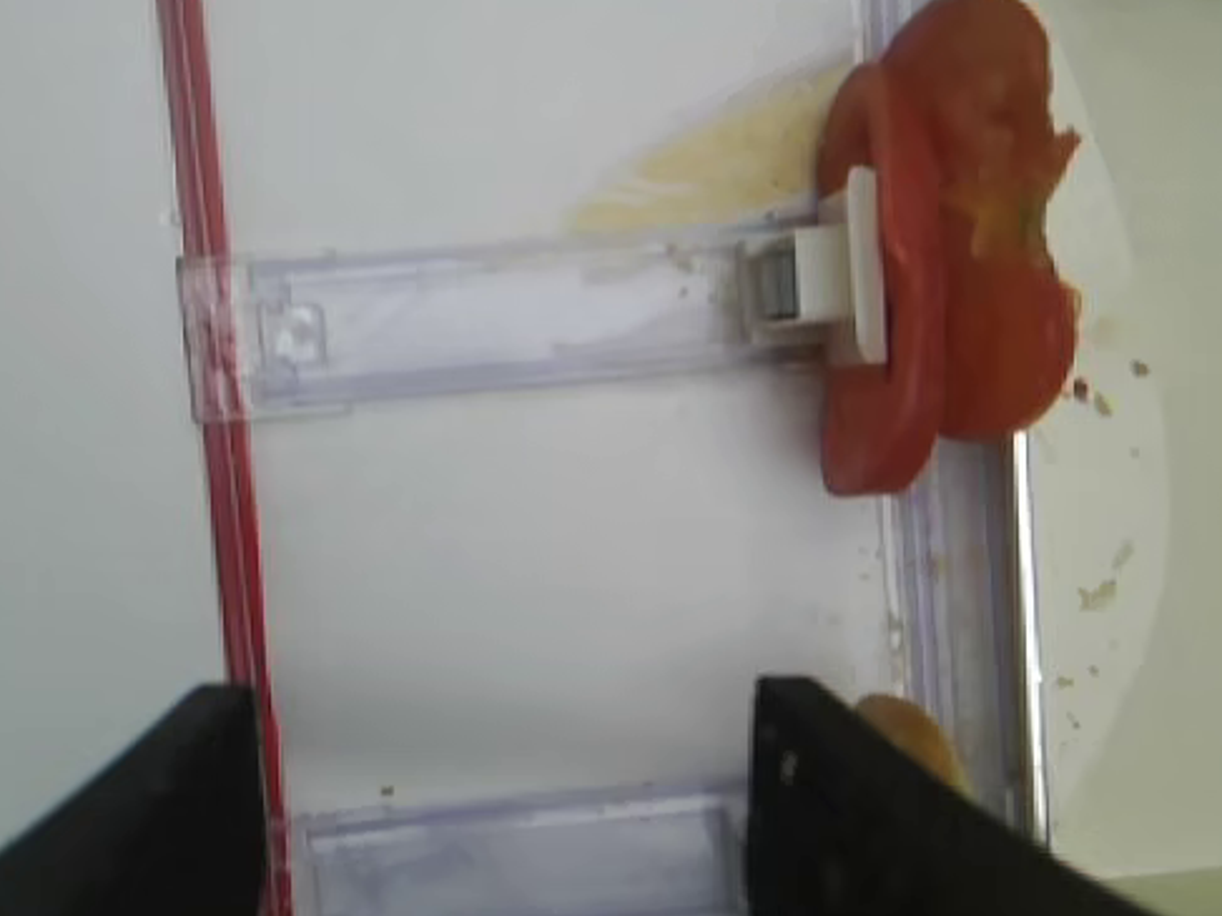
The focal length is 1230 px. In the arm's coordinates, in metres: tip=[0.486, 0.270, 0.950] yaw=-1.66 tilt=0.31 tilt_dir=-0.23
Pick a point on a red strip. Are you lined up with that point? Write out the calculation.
Red strip: at (237, 570)
Where the gripper would land: (465, 550)
Gap right in the picture ≈ -0.057 m
Gap up in the picture ≈ -0.004 m
Picture right, in the arm's axes = (cos(yaw), sin(yaw)) = (cos(-1.66), sin(-1.66)) = (-0.089, -0.996)
Picture up, in the arm's axes = (-sin(yaw), cos(yaw)) = (0.996, -0.089)
Move = gap right × picture right + gap up × picture up = -0.057 × (-0.089, -0.996) + (-0.004) × (0.996, -0.089) = (0.001, 0.057) m
Target = tip + move = (0.486, 0.270) + (0.001, 0.057) = (0.487, 0.327) m
Distance to move = √(0.001² + 0.057²) = 0.057 m
Lined up (within 0.02 m)? 0.057 ≥ 0.02, so no
